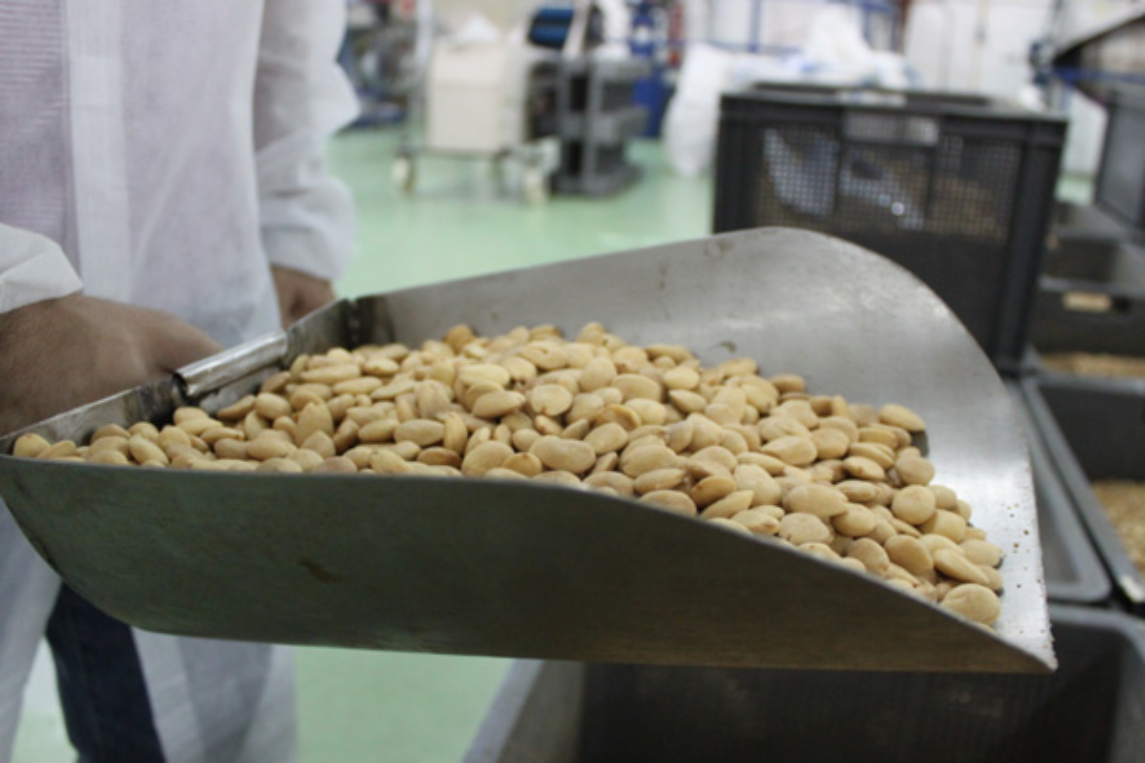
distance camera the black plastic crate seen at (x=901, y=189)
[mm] 1812 mm
